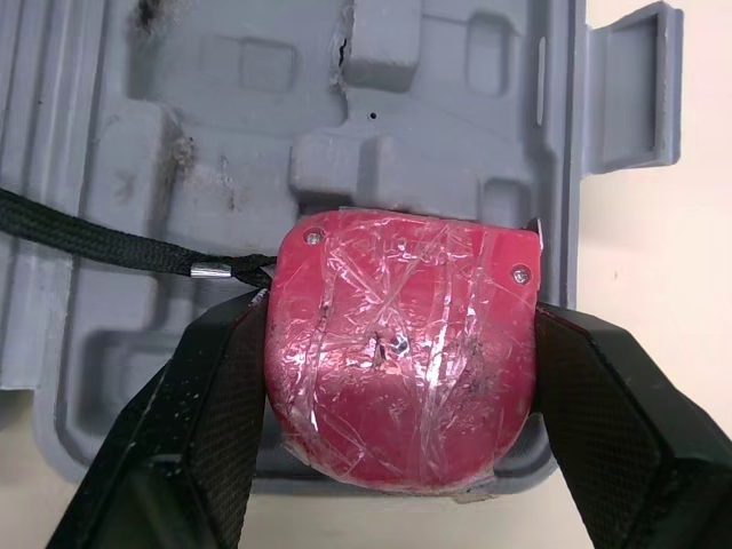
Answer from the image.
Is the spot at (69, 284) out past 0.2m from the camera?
No

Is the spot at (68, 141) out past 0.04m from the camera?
Yes

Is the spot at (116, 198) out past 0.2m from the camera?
No

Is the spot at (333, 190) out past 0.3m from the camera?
No

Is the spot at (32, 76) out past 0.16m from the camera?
No

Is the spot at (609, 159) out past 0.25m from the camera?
No

